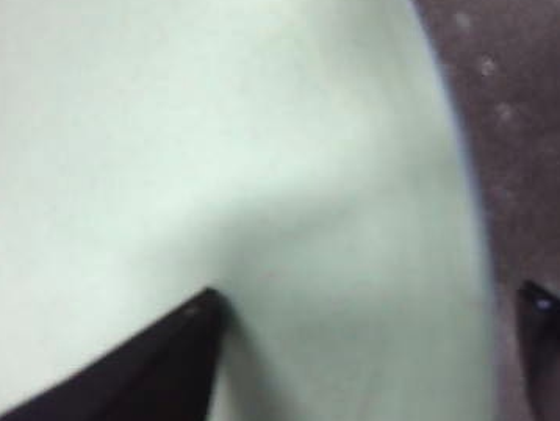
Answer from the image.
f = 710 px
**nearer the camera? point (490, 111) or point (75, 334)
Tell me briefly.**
Point (75, 334) is closest.

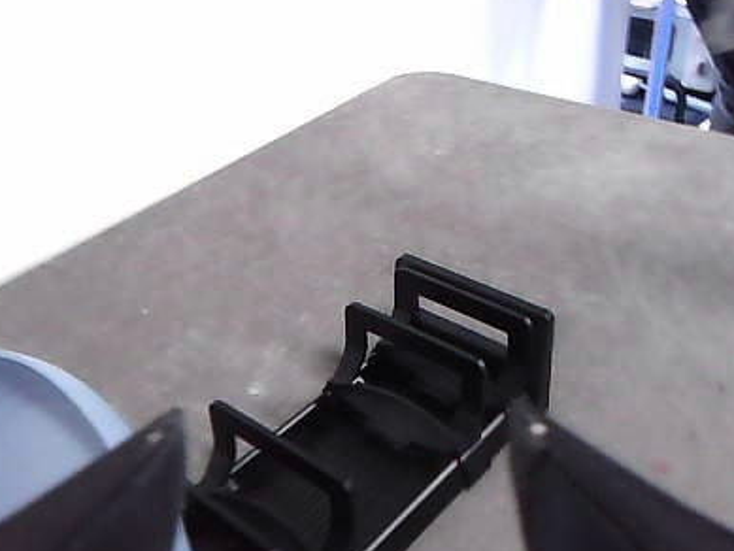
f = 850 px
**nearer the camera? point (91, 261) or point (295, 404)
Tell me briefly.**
Point (295, 404) is closest.

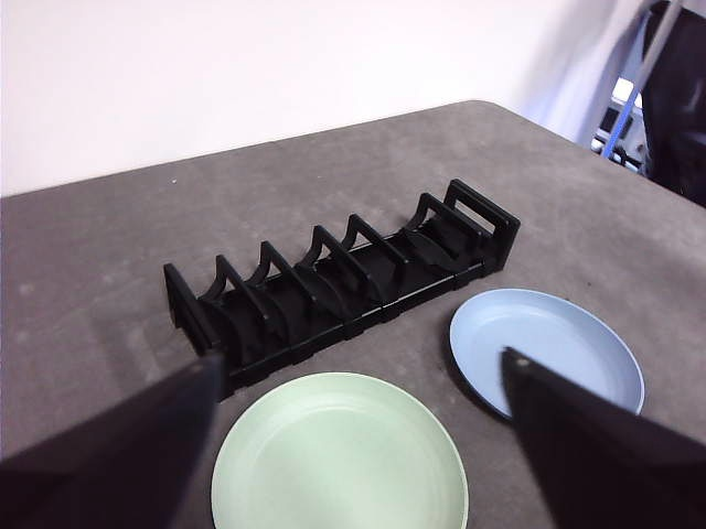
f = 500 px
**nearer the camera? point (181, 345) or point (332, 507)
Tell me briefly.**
Point (332, 507) is closest.

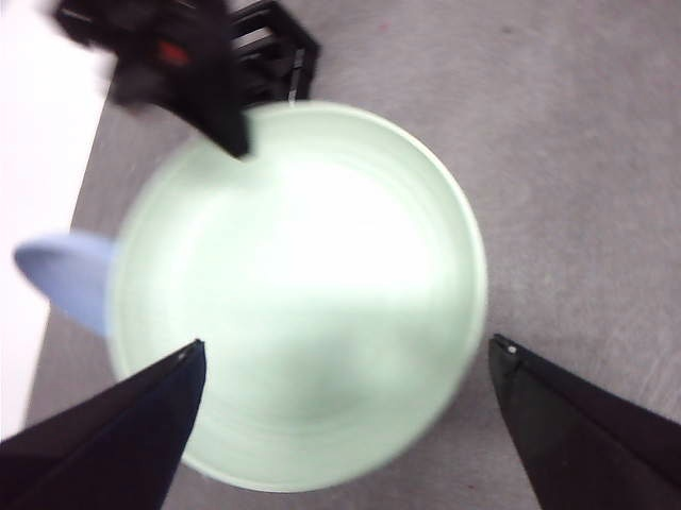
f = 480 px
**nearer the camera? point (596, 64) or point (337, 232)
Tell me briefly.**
Point (337, 232) is closest.

